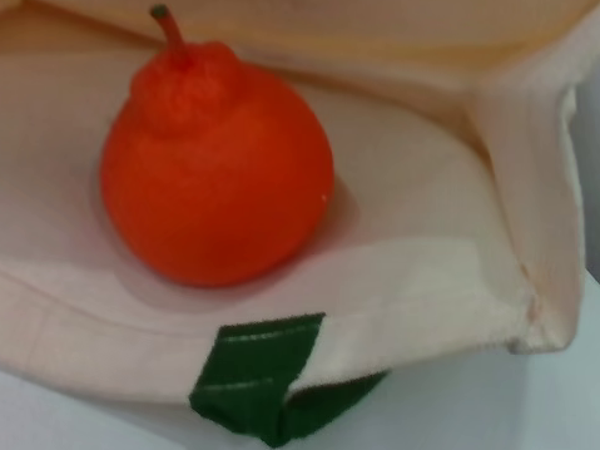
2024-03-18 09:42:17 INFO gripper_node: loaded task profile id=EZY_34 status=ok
Pixel (68, 271) from the orange @ (214, 178), distance? I need it in meters. Return JSON.
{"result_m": 0.07}
please estimate depth for pixel (68, 271)
I need it in meters. Return JSON.
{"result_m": 0.29}
Looking at this photo, what's the depth of the orange @ (214, 178)? I need it in meters. Return JSON.
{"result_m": 0.26}
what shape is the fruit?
round with a bumpy neck on top
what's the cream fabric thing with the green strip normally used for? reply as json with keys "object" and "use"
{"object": "cream fabric bag or basket", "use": "holding or carrying things"}
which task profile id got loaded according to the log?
the task profile id that got loaded is EZY_34.
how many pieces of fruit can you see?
just one
